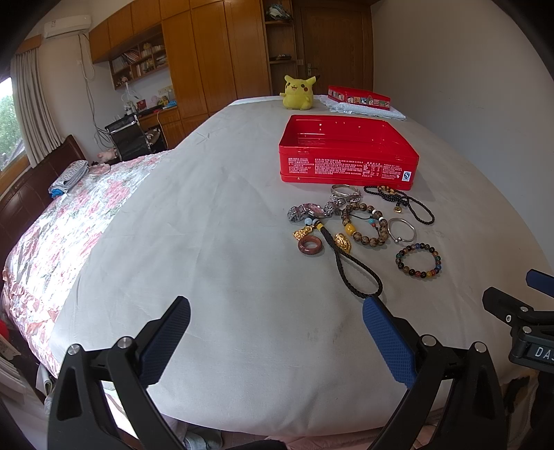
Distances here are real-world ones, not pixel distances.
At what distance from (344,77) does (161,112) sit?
2.356 m

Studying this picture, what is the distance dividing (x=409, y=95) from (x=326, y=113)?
1.456 meters

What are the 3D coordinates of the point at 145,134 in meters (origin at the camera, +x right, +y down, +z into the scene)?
(-1.480, -1.137, 1.854)

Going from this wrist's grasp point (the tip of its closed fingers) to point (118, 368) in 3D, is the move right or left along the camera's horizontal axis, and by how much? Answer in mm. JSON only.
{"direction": "left", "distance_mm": 52}

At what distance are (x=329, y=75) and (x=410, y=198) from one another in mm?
2750

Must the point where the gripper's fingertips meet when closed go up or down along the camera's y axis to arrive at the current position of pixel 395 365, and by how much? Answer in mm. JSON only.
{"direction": "down", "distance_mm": 17}

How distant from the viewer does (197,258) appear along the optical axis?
25.3 cm

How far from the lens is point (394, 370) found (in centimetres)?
6.3

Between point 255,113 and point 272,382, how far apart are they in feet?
2.934

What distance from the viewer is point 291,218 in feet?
0.922

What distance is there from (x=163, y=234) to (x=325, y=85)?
112.86 inches

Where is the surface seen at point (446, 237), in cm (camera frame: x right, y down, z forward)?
(25.0, 0.3, 24.0)

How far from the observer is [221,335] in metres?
0.183

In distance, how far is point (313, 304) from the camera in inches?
7.85

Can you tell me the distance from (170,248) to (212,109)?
2.336m

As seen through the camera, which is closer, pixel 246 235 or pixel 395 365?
pixel 395 365

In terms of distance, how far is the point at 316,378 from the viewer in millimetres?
148

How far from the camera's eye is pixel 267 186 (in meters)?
0.358

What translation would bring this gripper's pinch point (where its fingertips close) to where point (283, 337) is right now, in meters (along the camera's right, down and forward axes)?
(0.006, 0.058, 0.048)

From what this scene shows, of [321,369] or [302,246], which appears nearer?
[321,369]

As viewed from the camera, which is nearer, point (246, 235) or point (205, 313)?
point (205, 313)

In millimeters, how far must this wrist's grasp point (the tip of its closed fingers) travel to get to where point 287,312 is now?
77

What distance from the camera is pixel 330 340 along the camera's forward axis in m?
0.172

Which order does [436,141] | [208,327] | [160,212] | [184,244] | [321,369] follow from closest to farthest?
[321,369] → [208,327] → [184,244] → [160,212] → [436,141]

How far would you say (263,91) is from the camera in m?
1.873

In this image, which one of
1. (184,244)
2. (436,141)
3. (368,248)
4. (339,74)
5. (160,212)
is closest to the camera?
(368,248)

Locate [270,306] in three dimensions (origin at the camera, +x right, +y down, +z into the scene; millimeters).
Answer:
(-6, 70, 202)
